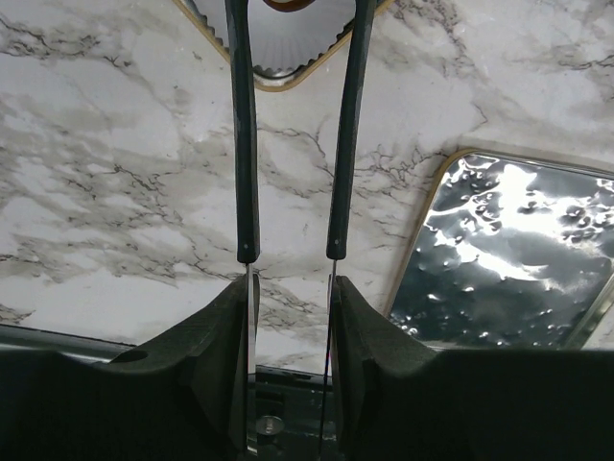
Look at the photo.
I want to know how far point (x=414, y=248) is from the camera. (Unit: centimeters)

28.5

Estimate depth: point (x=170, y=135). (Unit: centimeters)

23.7

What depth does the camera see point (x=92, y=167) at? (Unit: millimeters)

245

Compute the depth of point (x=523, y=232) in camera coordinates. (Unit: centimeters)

28.3

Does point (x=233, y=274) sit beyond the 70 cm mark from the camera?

no

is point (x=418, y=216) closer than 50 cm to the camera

yes

